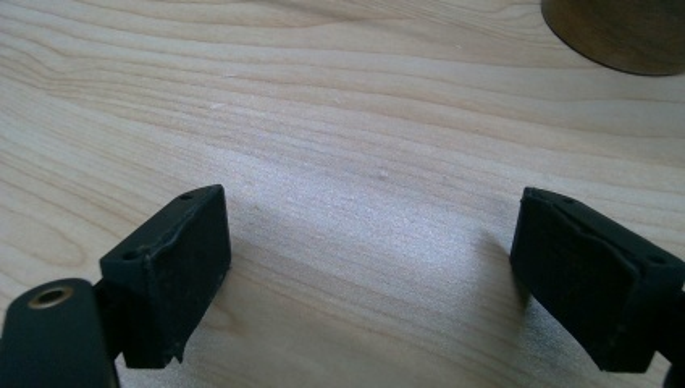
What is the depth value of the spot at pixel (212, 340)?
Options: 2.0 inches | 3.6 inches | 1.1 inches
3.6 inches
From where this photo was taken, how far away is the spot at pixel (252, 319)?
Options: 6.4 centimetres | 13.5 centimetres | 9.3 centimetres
9.3 centimetres
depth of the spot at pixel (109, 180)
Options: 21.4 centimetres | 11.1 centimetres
11.1 centimetres
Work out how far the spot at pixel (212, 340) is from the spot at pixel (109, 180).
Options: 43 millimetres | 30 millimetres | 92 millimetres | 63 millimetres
63 millimetres
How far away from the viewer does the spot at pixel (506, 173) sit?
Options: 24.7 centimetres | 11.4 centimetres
11.4 centimetres
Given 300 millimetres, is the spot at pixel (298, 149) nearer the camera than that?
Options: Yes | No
Yes
